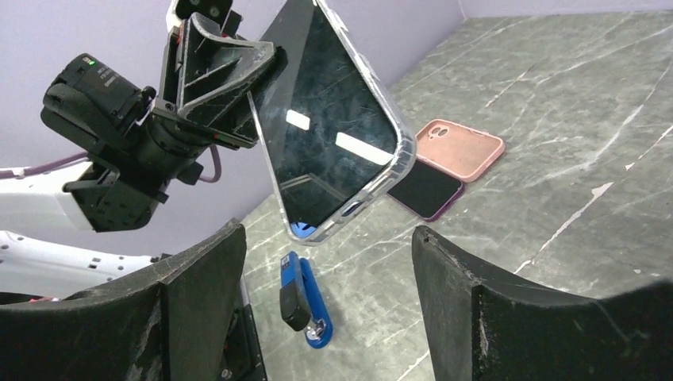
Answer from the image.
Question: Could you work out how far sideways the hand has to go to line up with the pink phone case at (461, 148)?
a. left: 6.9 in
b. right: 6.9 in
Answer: b.

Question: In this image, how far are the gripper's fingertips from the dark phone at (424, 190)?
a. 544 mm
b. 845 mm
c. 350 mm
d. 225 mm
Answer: c.

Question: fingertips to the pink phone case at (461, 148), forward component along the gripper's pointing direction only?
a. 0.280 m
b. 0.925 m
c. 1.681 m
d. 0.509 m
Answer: a.

